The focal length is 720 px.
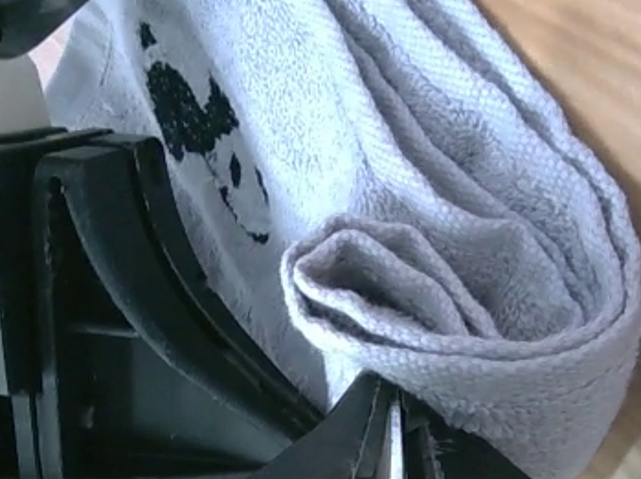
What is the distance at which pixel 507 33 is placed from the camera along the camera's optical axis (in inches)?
4.43

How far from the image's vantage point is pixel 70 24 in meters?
0.234

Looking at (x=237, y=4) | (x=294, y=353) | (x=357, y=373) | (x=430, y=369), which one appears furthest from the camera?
(x=294, y=353)

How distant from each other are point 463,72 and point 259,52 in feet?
0.183

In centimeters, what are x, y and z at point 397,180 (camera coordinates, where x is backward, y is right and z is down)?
(-12.6, 1.4, -1.0)

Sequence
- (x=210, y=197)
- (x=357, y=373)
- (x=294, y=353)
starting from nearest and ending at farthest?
(x=357, y=373)
(x=294, y=353)
(x=210, y=197)

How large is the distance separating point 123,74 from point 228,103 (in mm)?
57

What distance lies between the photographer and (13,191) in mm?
155

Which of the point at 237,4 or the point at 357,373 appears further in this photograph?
the point at 237,4

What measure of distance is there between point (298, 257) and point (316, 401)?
5.9 cm

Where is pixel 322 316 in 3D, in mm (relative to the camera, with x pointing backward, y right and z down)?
(-125, 1, 13)

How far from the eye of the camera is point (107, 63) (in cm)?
22.5

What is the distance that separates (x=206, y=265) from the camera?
211mm

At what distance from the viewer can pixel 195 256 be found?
199mm

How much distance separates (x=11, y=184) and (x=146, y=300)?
0.118ft

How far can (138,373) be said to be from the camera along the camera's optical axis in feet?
0.570

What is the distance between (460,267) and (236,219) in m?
0.090

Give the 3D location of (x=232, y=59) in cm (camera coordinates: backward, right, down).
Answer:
(-16.8, -1.9, -4.0)

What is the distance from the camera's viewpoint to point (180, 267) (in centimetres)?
18.8

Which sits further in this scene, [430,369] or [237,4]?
[237,4]

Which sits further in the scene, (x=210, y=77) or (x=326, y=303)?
(x=210, y=77)

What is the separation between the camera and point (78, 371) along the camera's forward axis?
0.172 meters

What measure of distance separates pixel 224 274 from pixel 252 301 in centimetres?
1.4
